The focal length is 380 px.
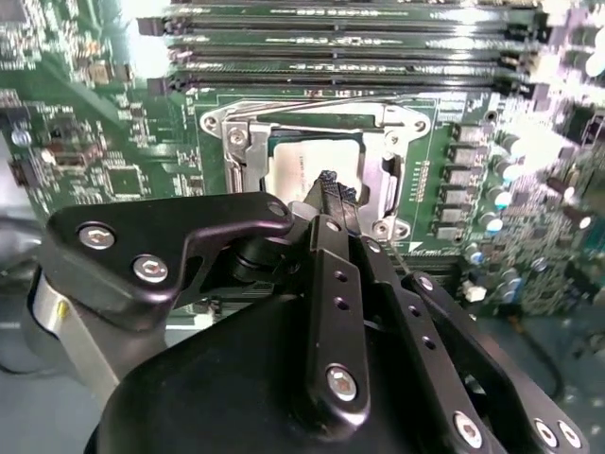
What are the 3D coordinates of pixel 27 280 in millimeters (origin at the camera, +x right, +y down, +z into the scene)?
(-173, 35, 235)

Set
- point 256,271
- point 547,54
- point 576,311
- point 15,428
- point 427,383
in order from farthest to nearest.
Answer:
point 576,311, point 15,428, point 547,54, point 256,271, point 427,383

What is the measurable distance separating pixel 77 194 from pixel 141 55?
7.8cm

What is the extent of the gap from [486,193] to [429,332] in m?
0.125

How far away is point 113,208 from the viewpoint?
0.259ft

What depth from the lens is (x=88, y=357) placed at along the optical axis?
0.067 metres

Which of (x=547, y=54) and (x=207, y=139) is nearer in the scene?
(x=547, y=54)

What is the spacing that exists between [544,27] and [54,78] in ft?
0.645

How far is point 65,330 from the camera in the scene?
0.235 feet

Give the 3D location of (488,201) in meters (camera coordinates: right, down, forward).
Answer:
(0.095, -0.012, 0.189)

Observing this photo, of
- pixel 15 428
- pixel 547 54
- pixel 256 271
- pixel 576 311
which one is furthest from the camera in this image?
pixel 576 311

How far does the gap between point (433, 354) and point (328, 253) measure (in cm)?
3.5

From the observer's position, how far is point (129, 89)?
16.0cm

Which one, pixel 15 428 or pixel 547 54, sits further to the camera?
pixel 15 428

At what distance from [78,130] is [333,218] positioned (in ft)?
0.417

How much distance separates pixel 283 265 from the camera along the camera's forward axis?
112 mm

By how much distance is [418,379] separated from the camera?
2.84 inches

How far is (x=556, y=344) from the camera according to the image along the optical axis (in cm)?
21.3

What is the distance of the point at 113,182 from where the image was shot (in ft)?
0.599

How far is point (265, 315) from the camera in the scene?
0.079m

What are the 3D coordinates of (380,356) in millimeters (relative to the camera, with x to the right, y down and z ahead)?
(18, 29, 83)

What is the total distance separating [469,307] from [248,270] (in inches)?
5.72

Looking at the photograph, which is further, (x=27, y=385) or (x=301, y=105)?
(x=27, y=385)
